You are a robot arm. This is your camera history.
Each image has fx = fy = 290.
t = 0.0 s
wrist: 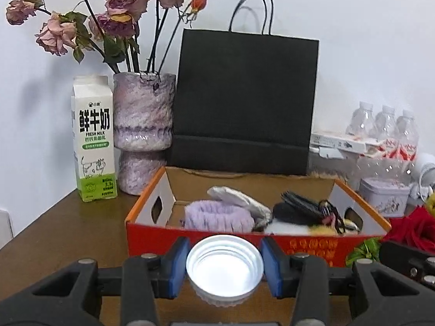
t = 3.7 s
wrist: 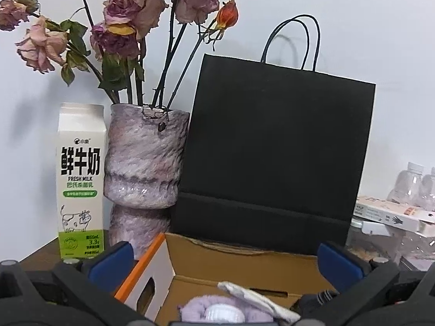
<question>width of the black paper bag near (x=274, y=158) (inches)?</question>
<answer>9.9</answer>
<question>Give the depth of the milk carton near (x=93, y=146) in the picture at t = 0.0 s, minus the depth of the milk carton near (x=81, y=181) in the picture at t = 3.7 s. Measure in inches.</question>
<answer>4.4</answer>
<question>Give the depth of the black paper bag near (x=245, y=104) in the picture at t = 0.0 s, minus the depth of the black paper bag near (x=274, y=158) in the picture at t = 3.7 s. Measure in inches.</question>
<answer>4.6</answer>
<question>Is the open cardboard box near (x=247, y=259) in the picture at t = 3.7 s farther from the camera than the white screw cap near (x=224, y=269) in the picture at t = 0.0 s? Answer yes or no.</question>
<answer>yes</answer>
